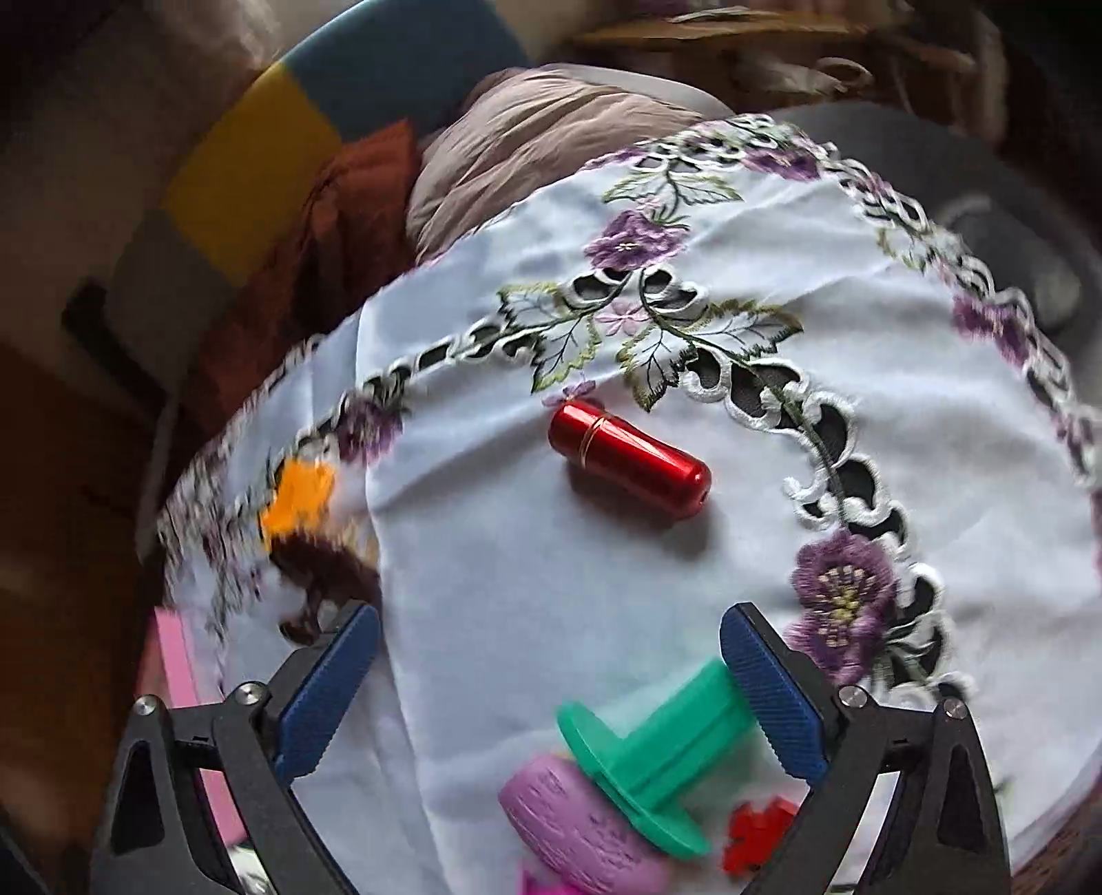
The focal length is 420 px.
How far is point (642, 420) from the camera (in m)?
0.188
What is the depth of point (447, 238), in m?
0.399
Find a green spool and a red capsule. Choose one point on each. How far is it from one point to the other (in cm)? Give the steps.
Green spool: pixel (655, 751), depth ≈ 10.7 cm
Red capsule: pixel (631, 454), depth ≈ 16.2 cm
Difference in the image plane ≈ 9.2 cm
Depth difference = 16.2 - 10.7 = 5.5 cm
Distance = √(difference in the image plane² + depth difference²) = √(9.2² + 5.5²) = 10.7 cm
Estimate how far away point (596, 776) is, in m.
0.110
